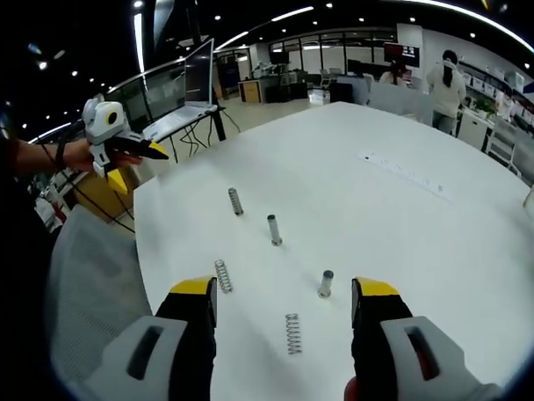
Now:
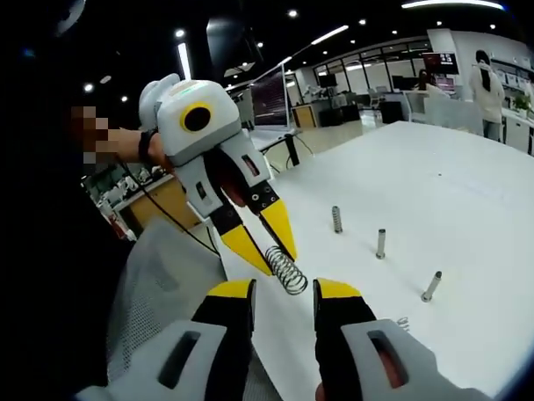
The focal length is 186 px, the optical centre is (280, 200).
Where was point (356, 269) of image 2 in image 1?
[249, 256]
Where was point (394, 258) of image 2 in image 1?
[293, 246]
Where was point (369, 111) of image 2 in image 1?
[318, 90]
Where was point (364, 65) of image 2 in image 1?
[321, 46]
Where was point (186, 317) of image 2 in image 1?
[105, 301]
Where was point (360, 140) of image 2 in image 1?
[289, 119]
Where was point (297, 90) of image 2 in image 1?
[248, 64]
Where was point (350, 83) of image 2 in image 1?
[304, 62]
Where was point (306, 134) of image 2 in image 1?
[248, 109]
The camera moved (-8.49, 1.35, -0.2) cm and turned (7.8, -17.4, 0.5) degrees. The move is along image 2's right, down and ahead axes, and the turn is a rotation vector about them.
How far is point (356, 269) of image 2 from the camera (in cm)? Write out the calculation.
Match in image 1: (249, 256)
Lens distortion: too large to triangulate
Estimated depth ≈ 26.5 cm
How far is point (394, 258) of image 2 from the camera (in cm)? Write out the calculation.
Match in image 1: (293, 246)
Lens distortion: too large to triangulate
Estimated depth ≈ 25.2 cm
